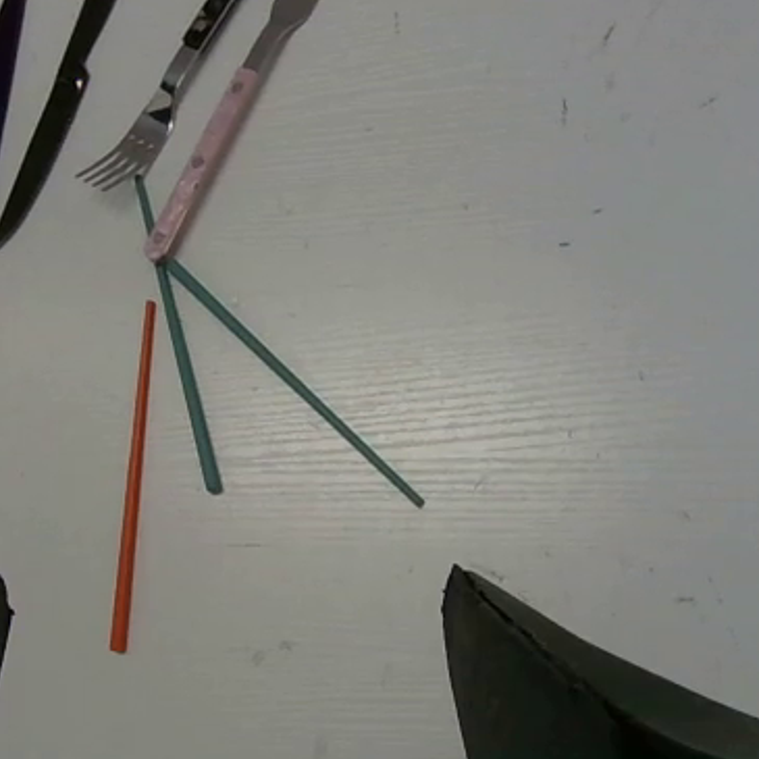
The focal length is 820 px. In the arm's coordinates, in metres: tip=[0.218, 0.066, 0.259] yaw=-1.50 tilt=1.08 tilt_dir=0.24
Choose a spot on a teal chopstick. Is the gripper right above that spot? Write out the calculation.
Teal chopstick: pixel (213, 485)
Where the gripper would land: (398, 618)
Offset right in the picture ≈ -0.092 m
Offset up in the picture ≈ 0.068 m
Picture right, in the arm's axes = (cos(yaw), sin(yaw)) = (cos(-1.50), sin(-1.50)) = (0.071, -0.997)
Picture up, in the arm's axes = (-sin(yaw), cos(yaw)) = (0.997, 0.071)
Move = offset right × picture right + offset up × picture up = -0.092 × (0.071, -0.997) + 0.068 × (0.997, 0.071) = (0.061, 0.097) m
Target = tip + move = (0.218, 0.066) + (0.061, 0.097) = (0.279, 0.163) m
Distance to move = √(0.061² + 0.097²) = 0.115 m
Lined up (within 0.02 m)? 0.115 ≥ 0.02, so no
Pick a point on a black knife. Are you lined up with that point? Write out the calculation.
Black knife: pixel (71, 84)
Where the gripper would land: (398, 618)
Offset right in the picture ≈ -0.183 m
Offset up in the picture ≈ 0.310 m
Picture right, in the arm's axes = (cos(yaw), sin(yaw)) = (cos(-1.50), sin(-1.50)) = (0.071, -0.997)
Picture up, in the arm's axes = (-sin(yaw), cos(yaw)) = (0.997, 0.071)
Move = offset right × picture right + offset up × picture up = -0.183 × (0.071, -0.997) + 0.310 × (0.997, 0.071) = (0.296, 0.204) m
Target = tip + move = (0.218, 0.066) + (0.296, 0.204) = (0.514, 0.270) m
Distance to move = √(0.296² + 0.204²) = 0.359 m
Lined up (within 0.02 m)? 0.359 ≥ 0.02, so no
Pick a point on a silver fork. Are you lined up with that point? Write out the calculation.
Silver fork: pixel (136, 152)
Where the gripper would land: (398, 618)
Offset right in the picture ≈ -0.141 m
Offset up in the picture ≈ 0.260 m
Picture right, in the arm's axes = (cos(yaw), sin(yaw)) = (cos(-1.50), sin(-1.50)) = (0.071, -0.997)
Picture up, in the arm's axes = (-sin(yaw), cos(yaw)) = (0.997, 0.071)
Move = offset right × picture right + offset up × picture up = -0.141 × (0.071, -0.997) + 0.260 × (0.997, 0.071) = (0.249, 0.159) m
Target = tip + move = (0.218, 0.066) + (0.249, 0.159) = (0.467, 0.225) m
Distance to move = √(0.249² + 0.159²) = 0.295 m
Lined up (within 0.02 m)? 0.295 ≥ 0.02, so no
